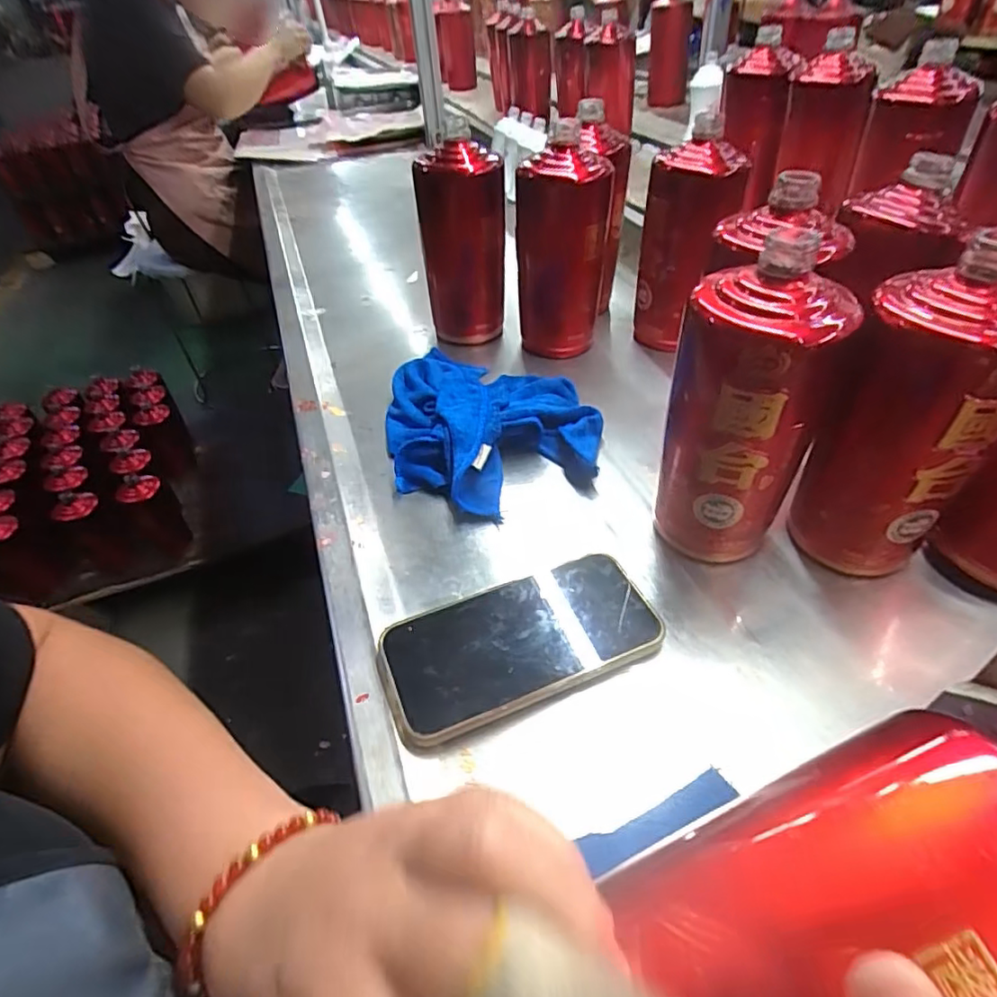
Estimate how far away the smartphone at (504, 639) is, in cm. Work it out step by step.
Edges: (386, 697), (641, 594)
Real span across the line of sight ≈ 16.3 cm
Span in the image = √((641 − 386)² + (697 − 594)²) = 275 px
Focal length ≈ 580 px
Depth = focal length × real span ÷ span in the image = 580 × 16.3 ÷ 275 = 34.4 cm
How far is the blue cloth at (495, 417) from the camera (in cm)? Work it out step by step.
Edges: (384, 429), (603, 429)
Real span across the line of sight ≈ 19.0 cm
Span in the image = 603 − 384 = 219 px
Depth = focal length × real span ÷ span in the image = 580 × 19.0 ÷ 219 = 50.3 cm
